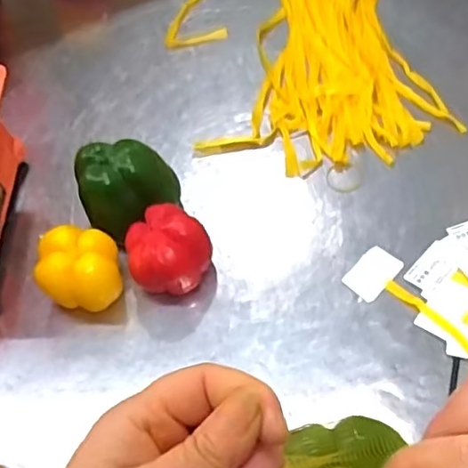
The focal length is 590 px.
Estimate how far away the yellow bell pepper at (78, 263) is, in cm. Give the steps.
Edges: (33, 270), (120, 270)
True size ≈ 9.0 cm
Size in pixels = 120 − 33 = 87 px
Depth = focal length × true size ÷ size in pixels = 590 × 9.0 ÷ 87 = 61.0 cm
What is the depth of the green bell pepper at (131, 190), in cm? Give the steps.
Edges: (86, 144), (141, 220)
True size ≈ 10.2 cm
Size in pixels = √((141 − 86)² + (220 − 144)²) = 94 px
Depth = focal length × true size ÷ size in pixels = 590 × 10.2 ÷ 94 = 64.0 cm
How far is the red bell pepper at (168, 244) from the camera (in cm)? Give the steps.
Edges: (168, 203), (168, 295)
True size ≈ 9.7 cm
Size in pixels = 295 − 203 = 92 px
Depth = focal length × true size ÷ size in pixels = 590 × 9.7 ÷ 92 = 62.2 cm
